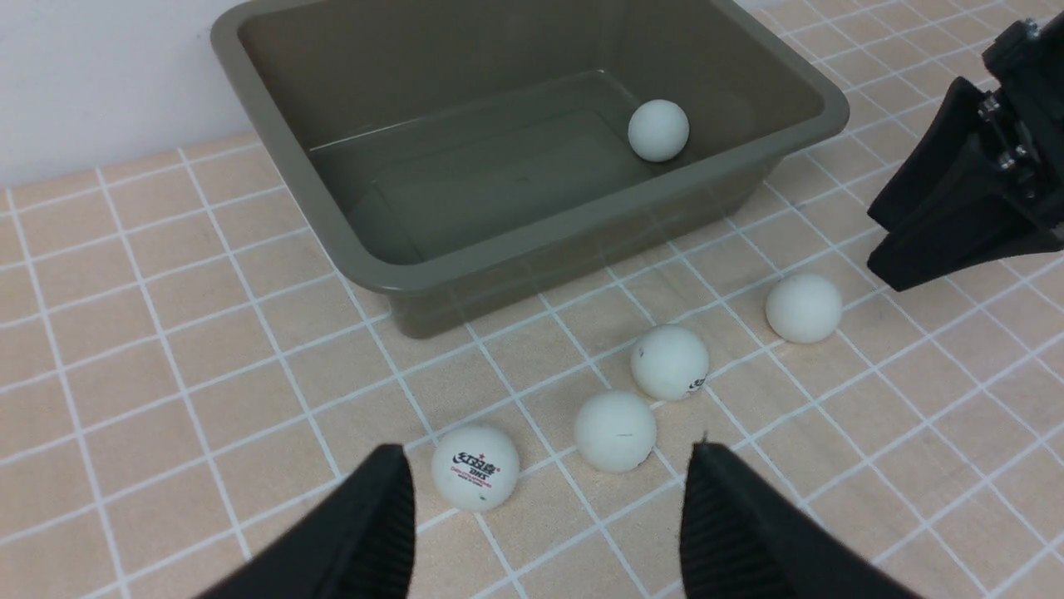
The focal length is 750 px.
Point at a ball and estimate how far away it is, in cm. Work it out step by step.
Location: (475, 458)
Edge pixels: (431, 468), (519, 468)
Size in the image = 519 - 431 = 88 px
Physical size ≈ 3.8 cm
Distance = focal length · physical size / size in the image = 750 · 3.8 / 88 = 32.4 cm
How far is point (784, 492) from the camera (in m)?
0.368
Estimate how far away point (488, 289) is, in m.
0.376
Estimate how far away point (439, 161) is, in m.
0.496
